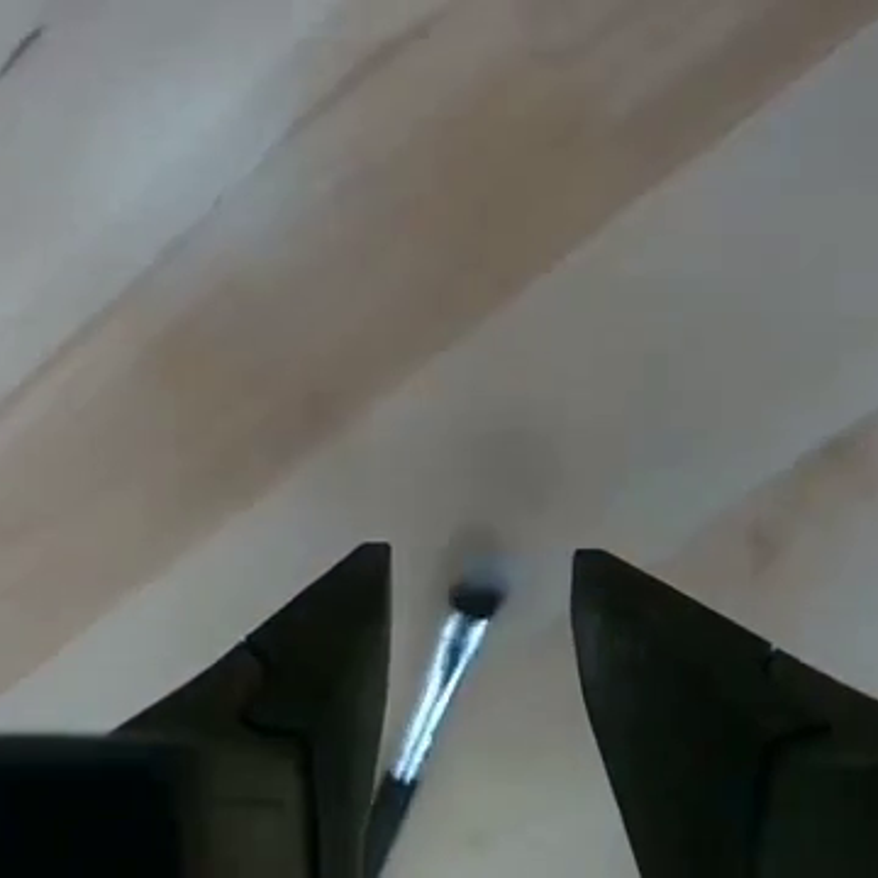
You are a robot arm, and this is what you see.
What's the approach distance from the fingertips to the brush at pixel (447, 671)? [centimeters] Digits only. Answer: 1.0
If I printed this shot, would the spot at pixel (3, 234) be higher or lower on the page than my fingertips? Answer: Higher.
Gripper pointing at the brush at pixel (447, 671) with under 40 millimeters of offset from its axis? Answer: Yes.
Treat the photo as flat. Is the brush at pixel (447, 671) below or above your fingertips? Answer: Below.
